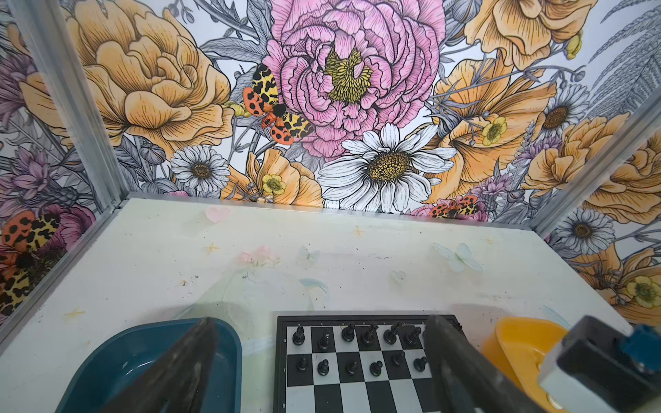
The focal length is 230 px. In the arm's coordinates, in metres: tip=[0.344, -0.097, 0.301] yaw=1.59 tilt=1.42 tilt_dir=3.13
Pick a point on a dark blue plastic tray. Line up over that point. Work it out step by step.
Dark blue plastic tray: at (144, 339)
Going straight down, the gripper lands: below the picture
Offset right in the picture ≈ -0.177 m
Offset up in the picture ≈ 0.095 m
Picture right, in the arm's axes = (cos(yaw), sin(yaw)) = (cos(1.59), sin(1.59)) = (-0.019, 1.000)
Picture up, in the arm's axes = (-sin(yaw), cos(yaw)) = (-1.000, -0.019)
Move = offset right * picture right + offset up * picture up = -0.177 * (-0.019, 1.000) + 0.095 * (-1.000, -0.019) = (-0.092, -0.179) m
Goal = tip + move = (0.344, -0.097) + (-0.092, -0.179) = (0.252, -0.276) m
Distance to move = sqrt((-0.092)^2 + (-0.179)^2) = 0.201 m
Already lined up (within 0.02 m)? 0.201 >= 0.02, so no
